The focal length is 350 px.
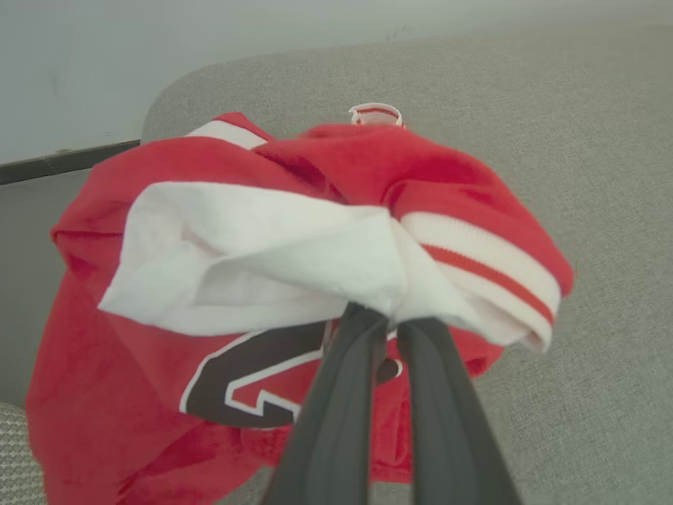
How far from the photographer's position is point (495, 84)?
0.355 metres

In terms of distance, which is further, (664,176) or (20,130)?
(20,130)

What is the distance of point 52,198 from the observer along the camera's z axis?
77.5cm

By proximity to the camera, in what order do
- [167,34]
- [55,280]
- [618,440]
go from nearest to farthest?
[618,440] → [167,34] → [55,280]

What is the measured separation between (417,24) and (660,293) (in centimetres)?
58.5

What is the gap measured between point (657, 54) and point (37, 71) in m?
0.849

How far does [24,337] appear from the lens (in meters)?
0.644

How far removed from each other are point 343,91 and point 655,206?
305 millimetres

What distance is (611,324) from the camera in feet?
0.776

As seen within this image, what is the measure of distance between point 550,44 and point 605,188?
20.2cm

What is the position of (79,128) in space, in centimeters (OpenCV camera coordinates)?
(-45.1, -21.8, 66.8)

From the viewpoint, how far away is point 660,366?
0.734 feet

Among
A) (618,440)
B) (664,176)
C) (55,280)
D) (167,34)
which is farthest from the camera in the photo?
(55,280)

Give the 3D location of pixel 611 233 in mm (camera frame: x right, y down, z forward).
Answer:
(230, -17, 269)

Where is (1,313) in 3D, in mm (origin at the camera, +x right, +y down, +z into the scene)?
(-607, 111, 666)

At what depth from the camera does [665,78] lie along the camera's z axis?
1.185ft

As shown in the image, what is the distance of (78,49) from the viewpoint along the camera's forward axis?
56.0 centimetres

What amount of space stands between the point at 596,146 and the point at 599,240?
0.349ft

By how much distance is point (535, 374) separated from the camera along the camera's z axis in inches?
8.80

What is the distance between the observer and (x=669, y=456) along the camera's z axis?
20.1 centimetres

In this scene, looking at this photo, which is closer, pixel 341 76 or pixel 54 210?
pixel 341 76

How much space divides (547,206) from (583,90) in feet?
0.549

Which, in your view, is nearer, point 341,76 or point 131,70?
point 341,76
